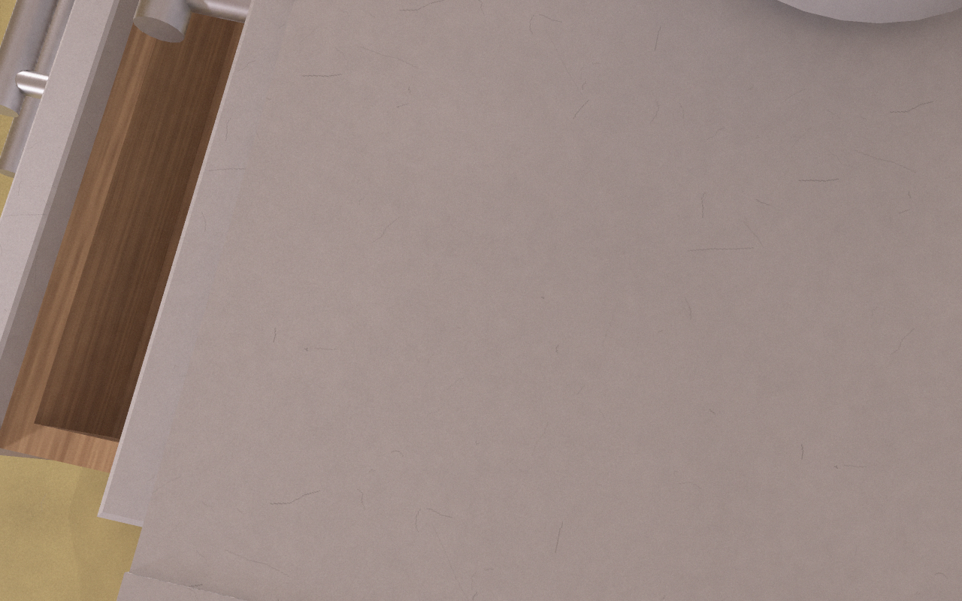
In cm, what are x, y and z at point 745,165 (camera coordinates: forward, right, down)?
(15.1, 4.2, -2.2)

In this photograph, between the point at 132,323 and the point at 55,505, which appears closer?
the point at 132,323

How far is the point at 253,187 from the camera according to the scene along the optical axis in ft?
0.489

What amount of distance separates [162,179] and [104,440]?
9.0 cm

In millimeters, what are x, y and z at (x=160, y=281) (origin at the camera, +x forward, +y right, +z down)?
(311, -106, -6)

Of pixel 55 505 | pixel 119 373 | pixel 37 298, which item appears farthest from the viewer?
pixel 55 505

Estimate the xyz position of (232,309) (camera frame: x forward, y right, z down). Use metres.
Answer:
(0.145, -0.038, 0.001)

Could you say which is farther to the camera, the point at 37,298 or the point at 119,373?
the point at 119,373

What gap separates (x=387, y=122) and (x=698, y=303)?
0.187ft

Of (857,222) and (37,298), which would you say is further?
(37,298)

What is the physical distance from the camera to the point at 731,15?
0.512 ft

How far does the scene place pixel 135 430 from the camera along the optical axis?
15.3cm

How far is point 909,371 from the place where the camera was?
14.4 centimetres

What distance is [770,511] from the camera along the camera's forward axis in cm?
13.9

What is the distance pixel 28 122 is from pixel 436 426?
298mm

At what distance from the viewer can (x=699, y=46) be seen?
6.10 inches

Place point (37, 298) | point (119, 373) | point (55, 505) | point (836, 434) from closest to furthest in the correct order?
1. point (836, 434)
2. point (37, 298)
3. point (119, 373)
4. point (55, 505)

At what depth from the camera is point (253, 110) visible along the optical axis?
16.5 cm

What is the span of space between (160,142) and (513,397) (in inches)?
7.45

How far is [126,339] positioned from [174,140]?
0.212 feet

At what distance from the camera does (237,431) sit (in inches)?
5.56

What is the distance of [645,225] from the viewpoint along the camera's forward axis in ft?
0.487

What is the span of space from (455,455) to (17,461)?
12.50 inches
